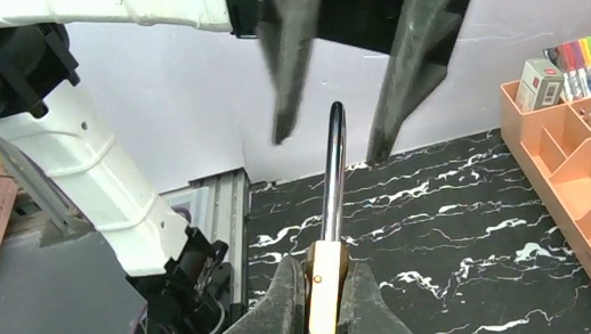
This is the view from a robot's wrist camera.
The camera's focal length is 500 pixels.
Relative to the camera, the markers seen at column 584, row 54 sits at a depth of 26.3 in.
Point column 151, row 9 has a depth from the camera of 12.4 in.
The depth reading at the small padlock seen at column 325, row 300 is 4.3 in.
